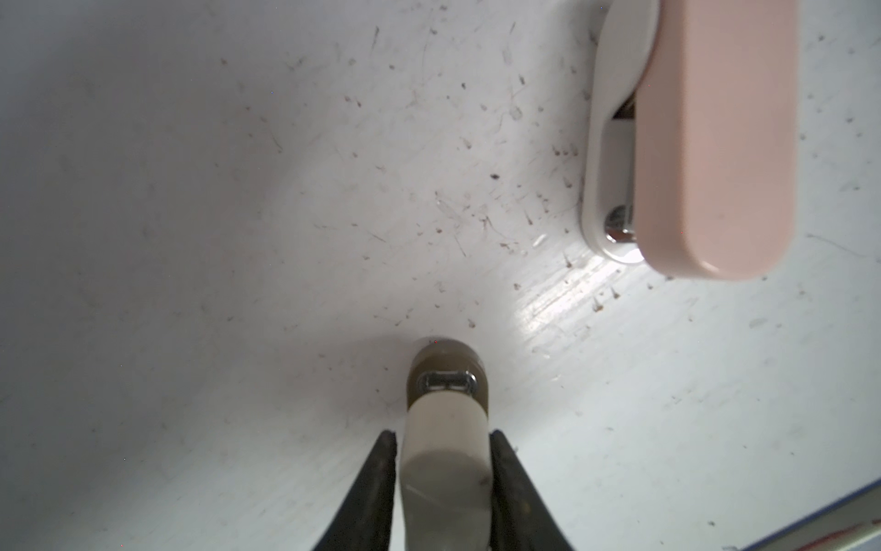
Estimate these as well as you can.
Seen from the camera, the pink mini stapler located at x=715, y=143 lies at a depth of 6cm.
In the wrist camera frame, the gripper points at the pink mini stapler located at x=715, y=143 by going up.
